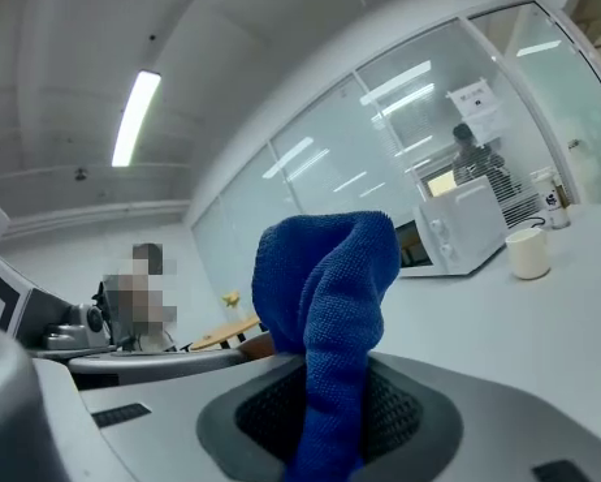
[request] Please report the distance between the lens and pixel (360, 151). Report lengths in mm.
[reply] It's about 1522 mm away.
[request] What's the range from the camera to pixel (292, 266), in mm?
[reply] Depth: 100 mm.
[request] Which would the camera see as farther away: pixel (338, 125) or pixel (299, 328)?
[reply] Pixel (338, 125).
